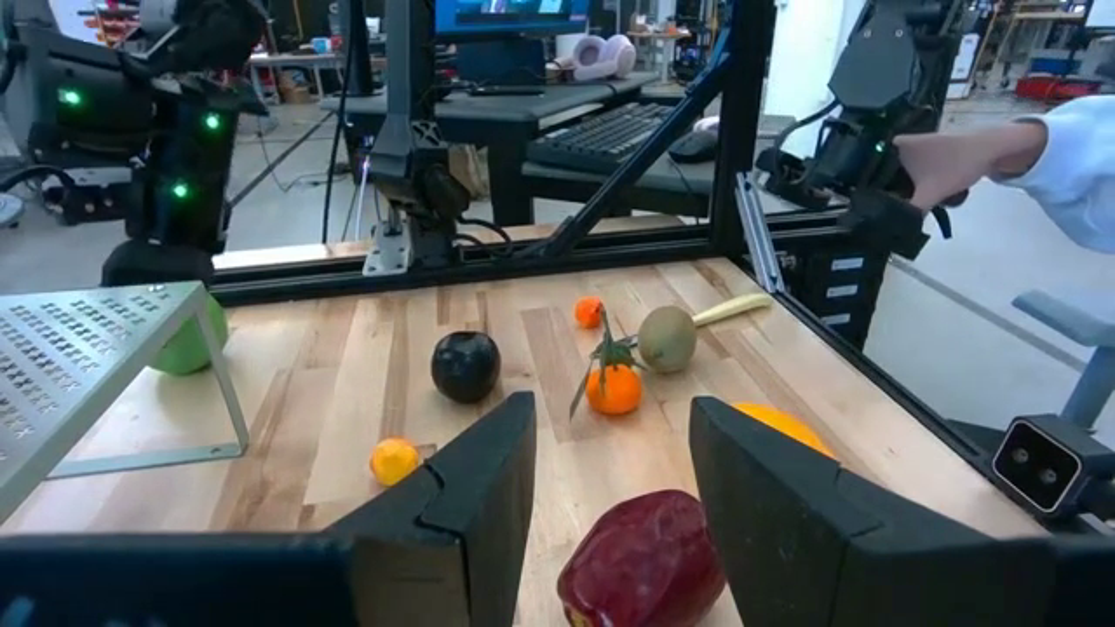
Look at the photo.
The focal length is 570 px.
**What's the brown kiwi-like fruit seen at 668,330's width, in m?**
0.049 metres wide.

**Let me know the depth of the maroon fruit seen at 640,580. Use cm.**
25.6 centimetres from the camera.

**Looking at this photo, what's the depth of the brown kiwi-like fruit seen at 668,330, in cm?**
Looks like 48.3 centimetres.

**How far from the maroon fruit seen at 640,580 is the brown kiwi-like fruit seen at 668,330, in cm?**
25.8 centimetres

